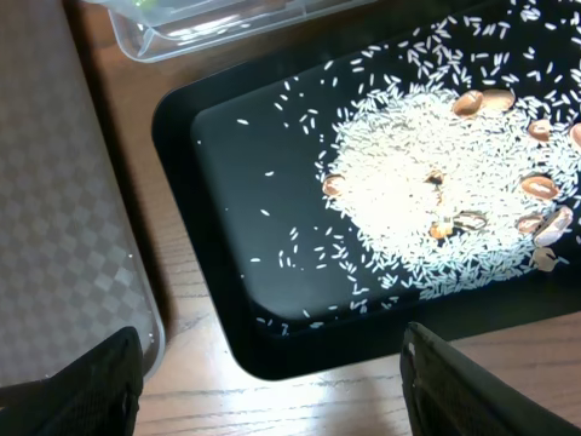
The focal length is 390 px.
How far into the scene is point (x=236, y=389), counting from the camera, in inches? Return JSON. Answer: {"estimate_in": 11.7}
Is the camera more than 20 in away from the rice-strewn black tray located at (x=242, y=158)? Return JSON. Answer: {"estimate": false}
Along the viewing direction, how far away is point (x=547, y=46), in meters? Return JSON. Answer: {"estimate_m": 0.233}
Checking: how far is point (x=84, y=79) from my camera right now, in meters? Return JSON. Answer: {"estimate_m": 0.256}
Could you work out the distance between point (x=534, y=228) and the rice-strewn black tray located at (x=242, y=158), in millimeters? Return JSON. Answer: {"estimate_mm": 188}
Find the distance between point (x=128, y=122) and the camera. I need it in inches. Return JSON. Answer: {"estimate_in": 10.4}
